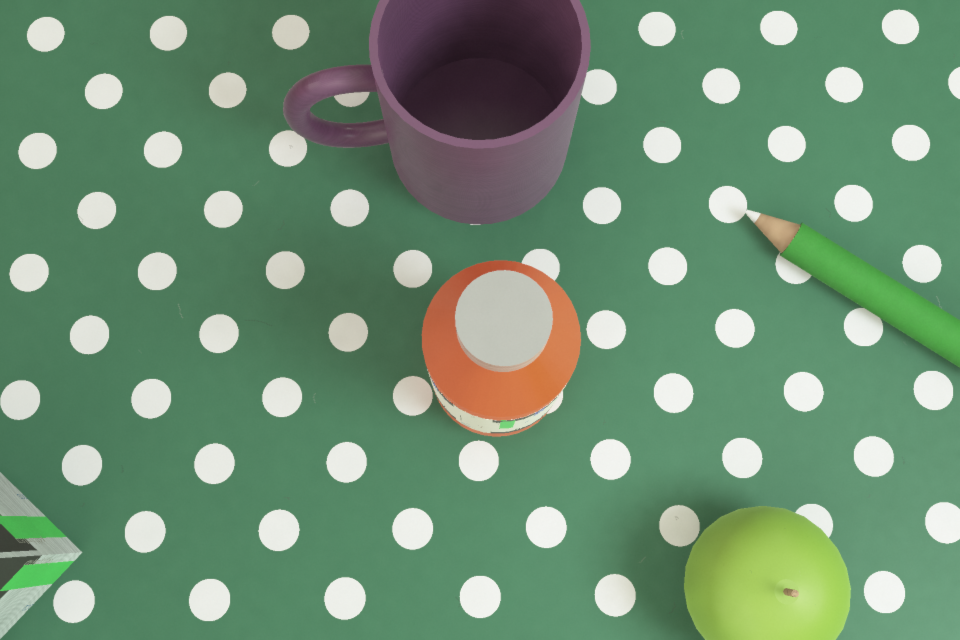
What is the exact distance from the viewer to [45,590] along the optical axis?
424mm

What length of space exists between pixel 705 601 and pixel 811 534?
4.5 centimetres

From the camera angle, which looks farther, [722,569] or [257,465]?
[257,465]

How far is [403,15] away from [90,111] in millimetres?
157

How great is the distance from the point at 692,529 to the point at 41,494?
26.3 centimetres

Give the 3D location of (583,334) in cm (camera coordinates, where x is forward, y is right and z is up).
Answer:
(44.6, 4.3, -0.6)

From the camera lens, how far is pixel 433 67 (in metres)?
0.460

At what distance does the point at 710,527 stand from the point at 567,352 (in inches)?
3.94

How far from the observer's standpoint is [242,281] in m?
0.450

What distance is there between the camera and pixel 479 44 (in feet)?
1.480

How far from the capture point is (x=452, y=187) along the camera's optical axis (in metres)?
0.409

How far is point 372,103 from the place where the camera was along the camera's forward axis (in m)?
0.465

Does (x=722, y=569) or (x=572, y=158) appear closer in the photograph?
(x=722, y=569)

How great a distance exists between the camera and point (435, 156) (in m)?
0.381

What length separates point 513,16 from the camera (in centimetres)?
42.1

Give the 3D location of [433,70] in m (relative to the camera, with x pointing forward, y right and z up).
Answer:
(0.463, -0.020, 0.108)

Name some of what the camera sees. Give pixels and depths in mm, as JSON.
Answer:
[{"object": "bottle", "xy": [500, 346], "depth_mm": 327}]

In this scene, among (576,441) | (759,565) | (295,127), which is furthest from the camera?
(576,441)
